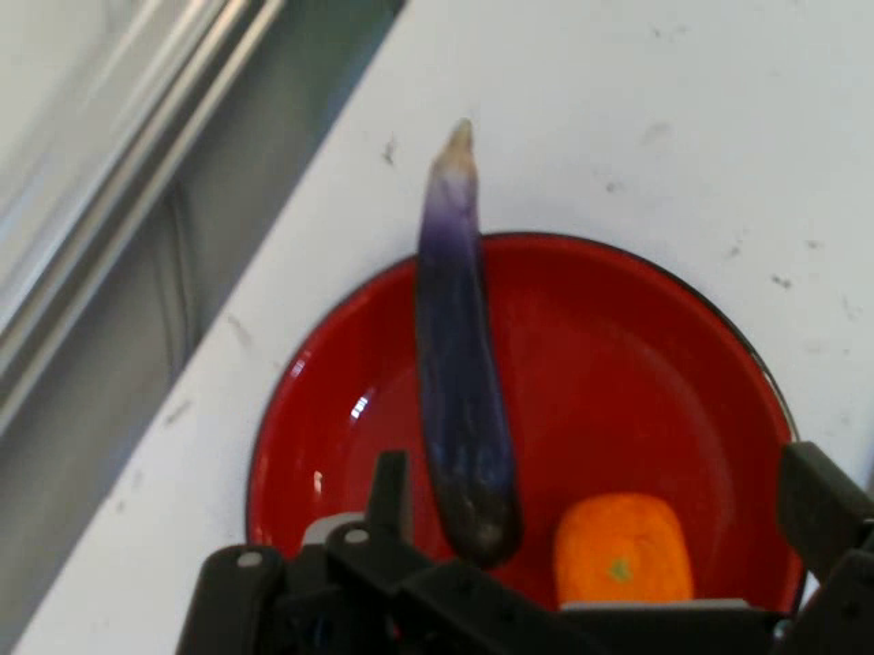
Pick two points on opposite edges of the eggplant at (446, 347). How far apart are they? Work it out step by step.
Actual span ~ 3.4 cm
Opposite edges: (417, 351), (492, 341)
Span in pixels = sqrt((492 - 417)**2 + (351 - 341)**2) = 76 px
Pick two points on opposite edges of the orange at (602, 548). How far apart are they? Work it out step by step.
Actual span ~ 5.3 cm
Opposite edges: (553, 549), (687, 547)
Span in pixels = sqrt((687 - 553)**2 + (549 - 547)**2) = 134 px
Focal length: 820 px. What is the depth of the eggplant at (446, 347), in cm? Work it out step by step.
Distance from the camera = focal length * actual span / span in pixels = 820 * 3.4 / 76 = 36.7 cm
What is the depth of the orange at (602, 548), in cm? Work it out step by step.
Distance from the camera = focal length * actual span / span in pixels = 820 * 5.3 / 134 = 32.4 cm
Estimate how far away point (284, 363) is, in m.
0.438
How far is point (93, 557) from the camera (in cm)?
42.8
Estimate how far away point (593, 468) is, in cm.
38.7
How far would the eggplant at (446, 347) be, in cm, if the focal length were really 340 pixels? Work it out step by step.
Distance from the camera = focal length * actual span / span in pixels = 340 * 3.4 / 76 = 15.2 cm
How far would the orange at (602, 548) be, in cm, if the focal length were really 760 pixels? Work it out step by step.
Distance from the camera = focal length * actual span / span in pixels = 760 * 5.3 / 134 = 30.1 cm
